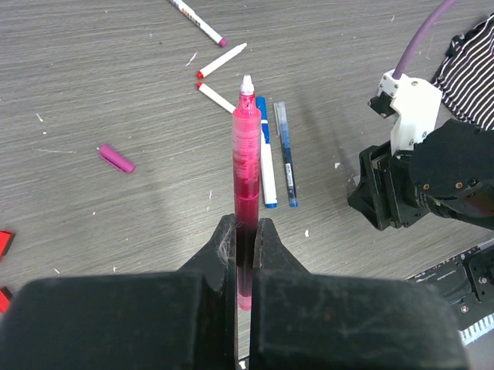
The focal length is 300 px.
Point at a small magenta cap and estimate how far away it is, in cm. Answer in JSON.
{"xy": [109, 154], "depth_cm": 33.3}
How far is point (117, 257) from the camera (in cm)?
33.4
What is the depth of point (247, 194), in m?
0.111
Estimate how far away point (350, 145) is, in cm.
43.7
